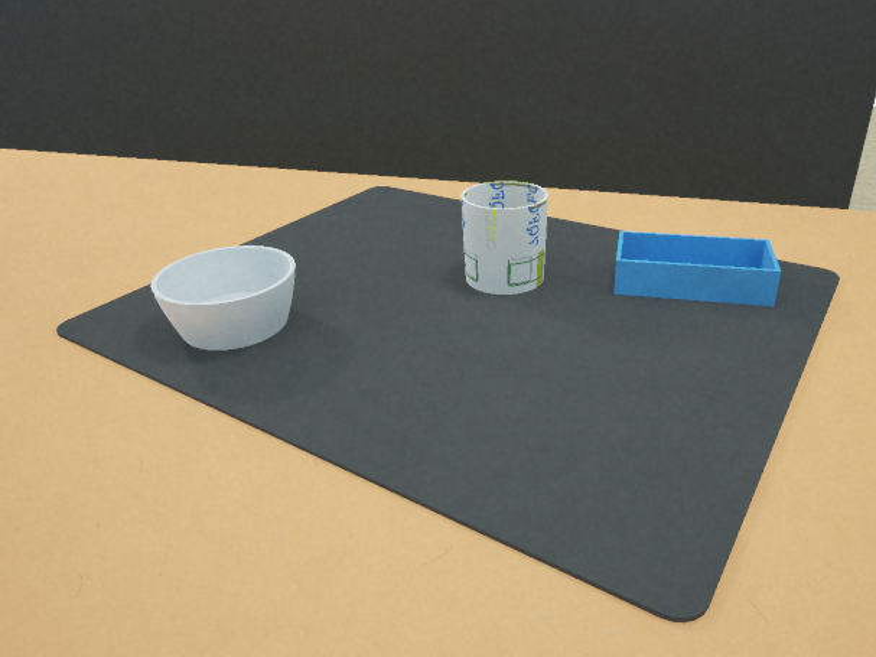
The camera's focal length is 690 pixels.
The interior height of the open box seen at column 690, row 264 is 19 millimeters.
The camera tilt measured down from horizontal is 30 degrees.
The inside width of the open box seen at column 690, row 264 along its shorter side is 41 millimeters.
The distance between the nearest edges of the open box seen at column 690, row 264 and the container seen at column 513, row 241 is 42 millimeters.
